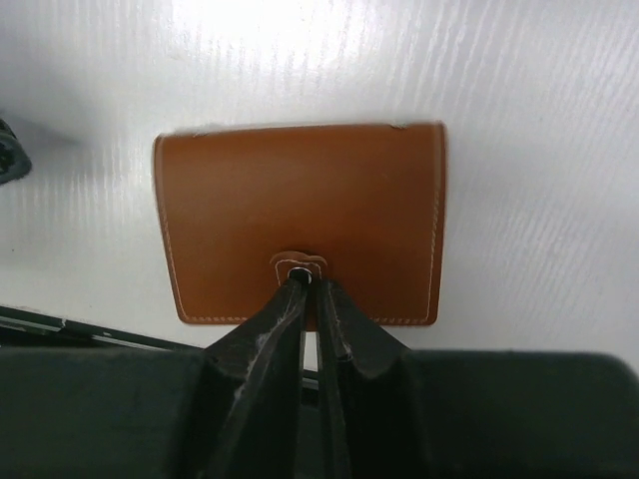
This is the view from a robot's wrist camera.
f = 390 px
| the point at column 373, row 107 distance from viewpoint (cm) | 14.7 |
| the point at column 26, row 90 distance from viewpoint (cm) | 14.7 |
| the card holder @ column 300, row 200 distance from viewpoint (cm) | 13.4 |
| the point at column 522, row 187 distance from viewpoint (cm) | 15.6 |
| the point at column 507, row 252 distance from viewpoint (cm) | 16.5 |
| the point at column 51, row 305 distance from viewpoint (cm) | 17.6 |
